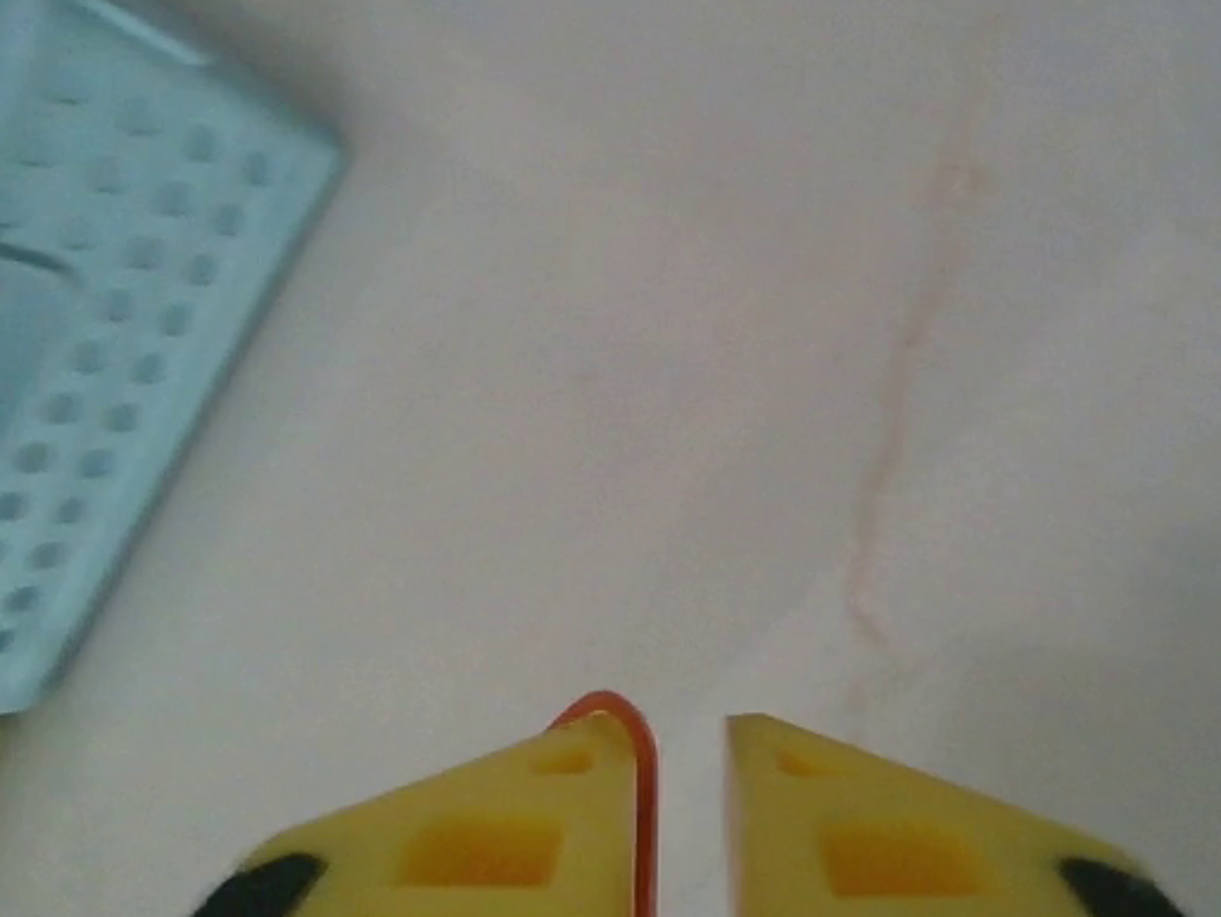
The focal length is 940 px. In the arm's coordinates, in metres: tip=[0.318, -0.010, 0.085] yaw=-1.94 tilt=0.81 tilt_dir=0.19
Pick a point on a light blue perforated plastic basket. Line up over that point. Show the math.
Light blue perforated plastic basket: pixel (134, 188)
Spot straight below the gripper: (896, 702)
Gap right in the image ~ -0.152 m
Gap up in the image ~ 0.105 m
Image right, in the arm's axes = (cos(yaw), sin(yaw)) = (cos(-1.94), sin(-1.94)) = (-0.361, -0.933)
Image up, in the arm's axes = (-sin(yaw), cos(yaw)) = (0.933, -0.361)
Move = gap right * image right + gap up * image up = -0.152 * (-0.361, -0.933) + 0.105 * (0.933, -0.361) = (0.153, 0.104) m
New position = tip + move = (0.318, -0.010) + (0.153, 0.104) = (0.471, 0.094) m
Length of the move = sqrt(0.153**2 + 0.104**2) = 0.185 m
Lined up already (within 0.02 m)? 0.185 >= 0.02, so no
